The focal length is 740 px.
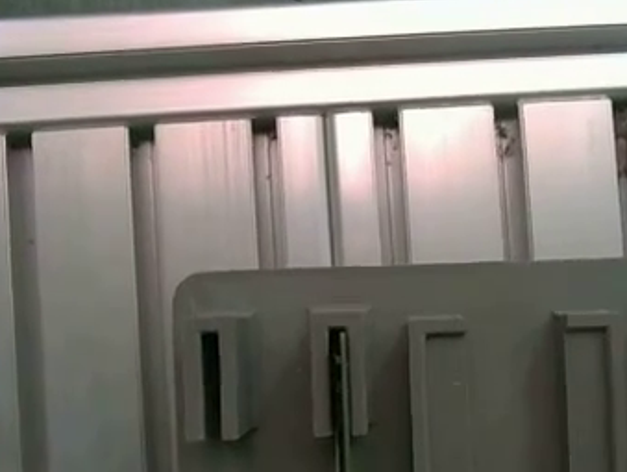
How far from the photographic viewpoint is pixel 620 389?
209mm

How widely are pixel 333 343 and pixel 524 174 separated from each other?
0.285 feet

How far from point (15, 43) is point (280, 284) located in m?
0.118

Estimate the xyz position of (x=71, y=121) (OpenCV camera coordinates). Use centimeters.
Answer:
(-7.8, -3.7, 25.2)

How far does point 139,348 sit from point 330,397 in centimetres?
7.0

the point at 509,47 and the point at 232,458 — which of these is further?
the point at 509,47

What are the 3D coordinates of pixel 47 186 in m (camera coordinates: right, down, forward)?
(-0.086, -0.016, 0.250)

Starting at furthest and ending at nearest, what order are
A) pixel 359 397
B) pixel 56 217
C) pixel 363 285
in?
pixel 56 217 > pixel 363 285 > pixel 359 397

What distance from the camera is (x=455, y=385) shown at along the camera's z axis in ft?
0.706

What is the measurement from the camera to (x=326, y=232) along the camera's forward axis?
241 millimetres

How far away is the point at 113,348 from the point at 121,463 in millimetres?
37

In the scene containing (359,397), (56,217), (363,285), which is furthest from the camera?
(56,217)

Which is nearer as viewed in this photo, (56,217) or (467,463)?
(467,463)

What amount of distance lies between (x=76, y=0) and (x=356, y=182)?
1036 mm

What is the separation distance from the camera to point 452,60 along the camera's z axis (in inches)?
9.92

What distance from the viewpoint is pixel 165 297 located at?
24.2 centimetres

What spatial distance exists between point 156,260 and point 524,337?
12.1 centimetres

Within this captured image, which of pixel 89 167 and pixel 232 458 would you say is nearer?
pixel 232 458

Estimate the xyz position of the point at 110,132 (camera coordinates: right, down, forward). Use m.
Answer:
(-0.066, -0.033, 0.251)

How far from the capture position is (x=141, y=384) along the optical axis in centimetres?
23.9

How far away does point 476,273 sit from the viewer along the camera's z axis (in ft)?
0.743

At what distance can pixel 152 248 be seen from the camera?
0.812 feet

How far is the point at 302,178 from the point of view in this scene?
244mm
